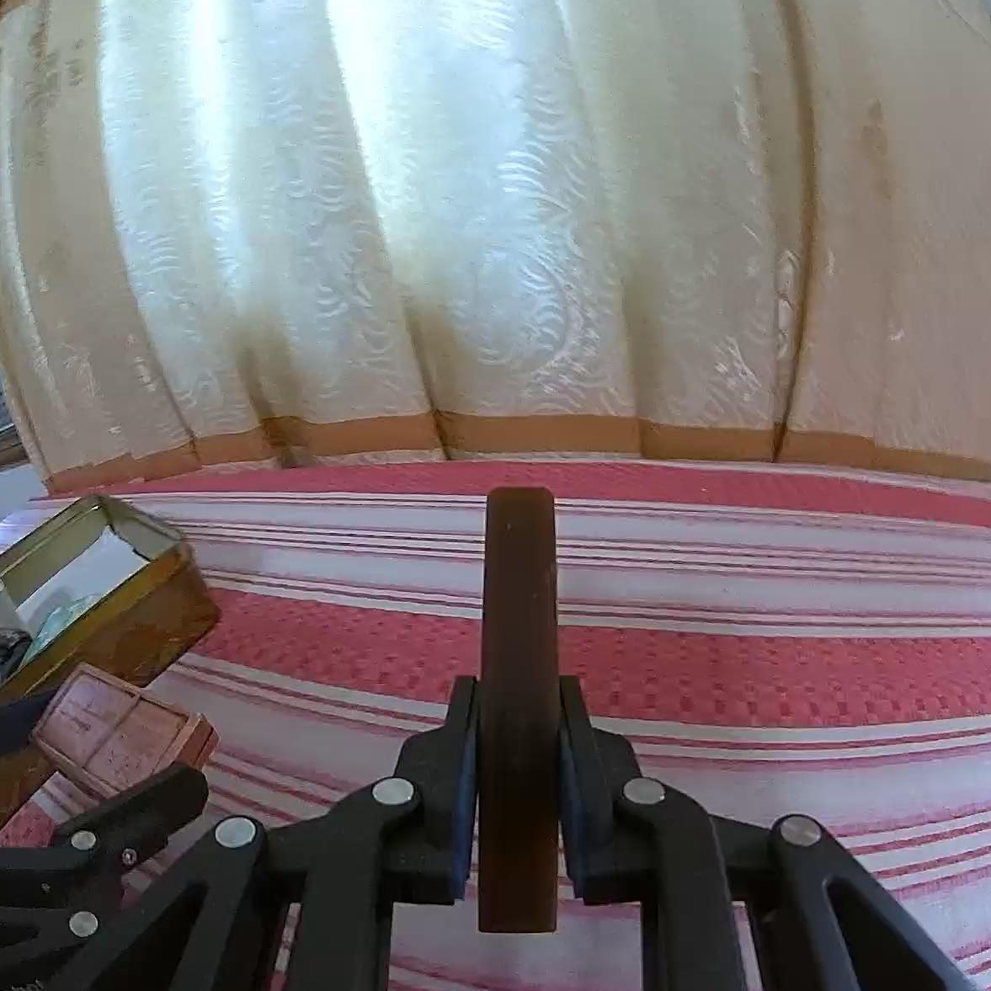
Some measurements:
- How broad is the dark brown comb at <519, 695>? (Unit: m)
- 0.016 metres
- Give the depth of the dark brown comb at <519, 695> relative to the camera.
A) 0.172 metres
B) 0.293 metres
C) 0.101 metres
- C)
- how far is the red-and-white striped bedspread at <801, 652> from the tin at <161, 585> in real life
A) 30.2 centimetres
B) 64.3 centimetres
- A)
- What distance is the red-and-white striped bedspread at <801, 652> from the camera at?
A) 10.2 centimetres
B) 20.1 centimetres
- B)
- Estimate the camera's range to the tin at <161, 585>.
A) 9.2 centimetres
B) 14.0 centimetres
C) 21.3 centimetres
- C)
